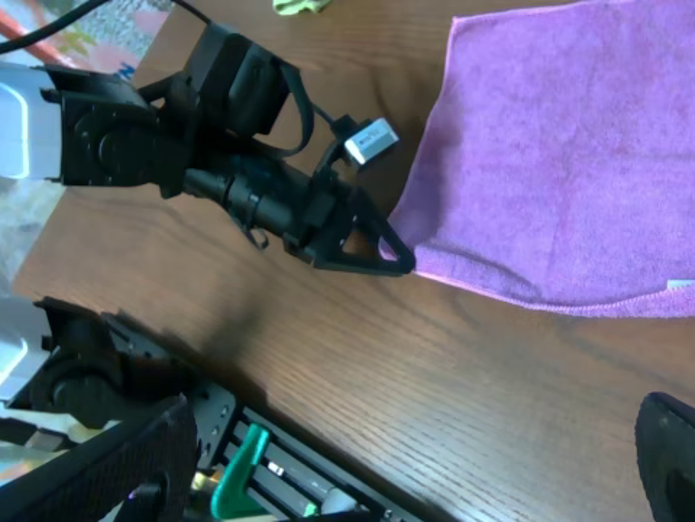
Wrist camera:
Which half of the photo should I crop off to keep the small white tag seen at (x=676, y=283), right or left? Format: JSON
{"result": "left"}
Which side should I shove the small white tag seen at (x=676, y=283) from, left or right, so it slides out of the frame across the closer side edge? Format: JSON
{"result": "left"}
